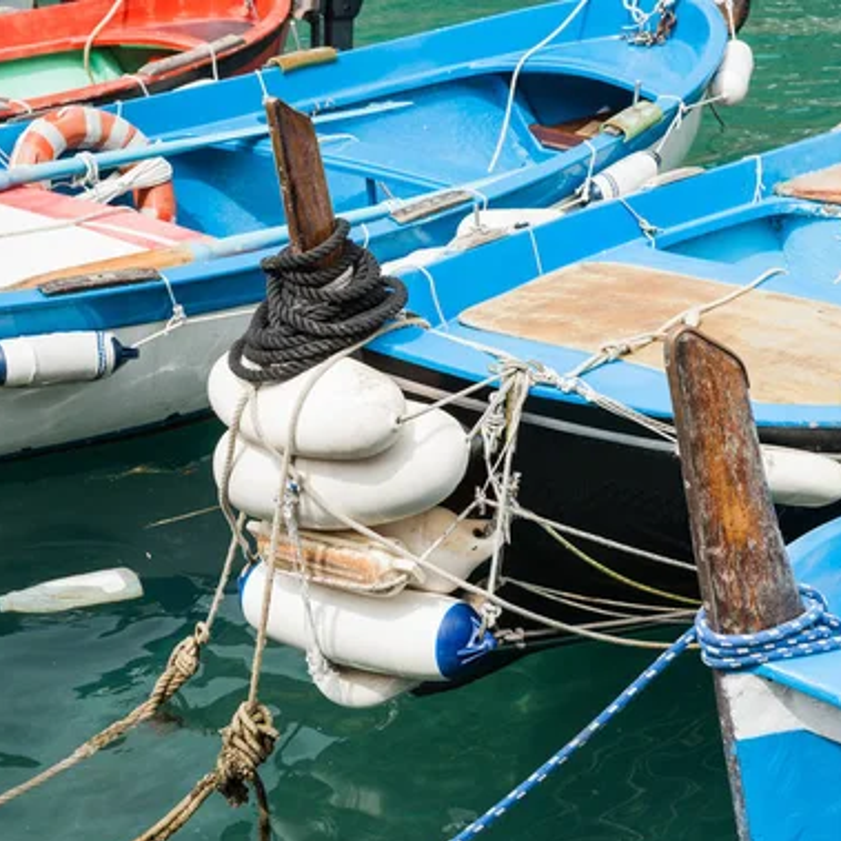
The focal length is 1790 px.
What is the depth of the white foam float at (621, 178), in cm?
806.2
